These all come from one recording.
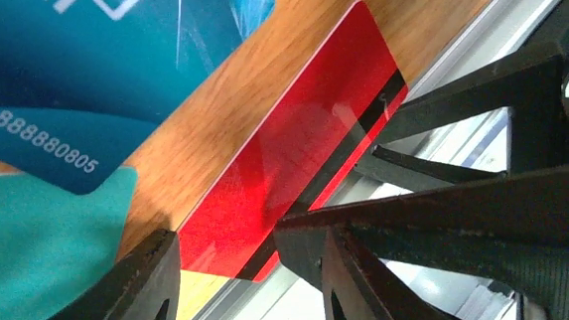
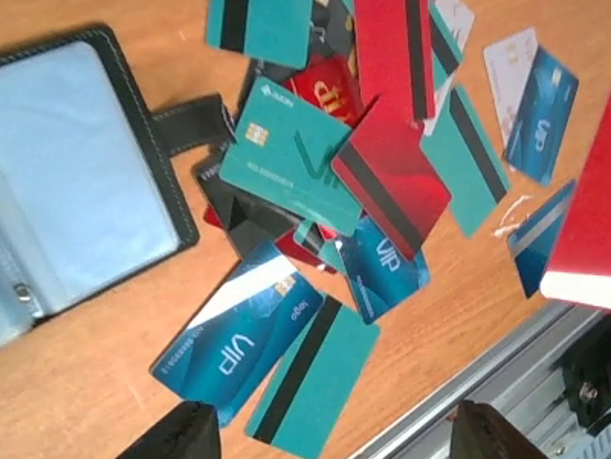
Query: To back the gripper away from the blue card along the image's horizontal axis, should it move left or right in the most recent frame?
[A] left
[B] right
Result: A
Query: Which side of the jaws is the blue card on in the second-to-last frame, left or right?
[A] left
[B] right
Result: A
